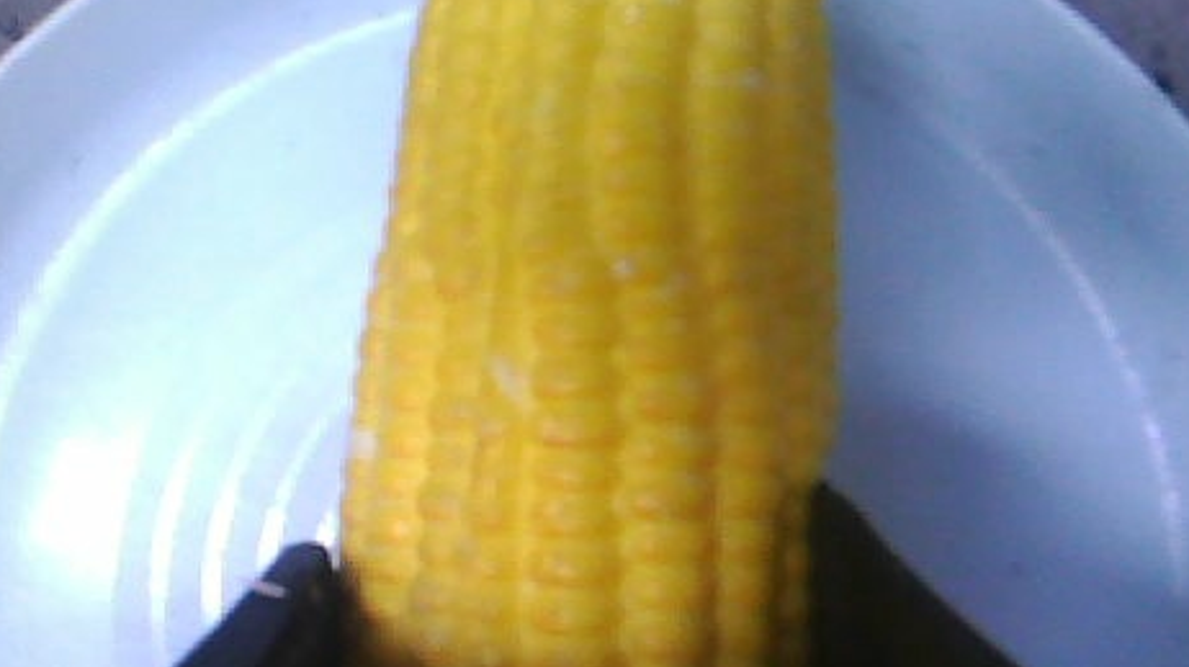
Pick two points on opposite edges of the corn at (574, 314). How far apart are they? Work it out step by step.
Physical span ≈ 4.3 cm
Opposite edges: (369, 314), (837, 314)
Apparent span = 837 - 369 = 468 px
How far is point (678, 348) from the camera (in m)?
0.10
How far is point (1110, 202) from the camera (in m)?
0.15
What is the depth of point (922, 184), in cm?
15.9
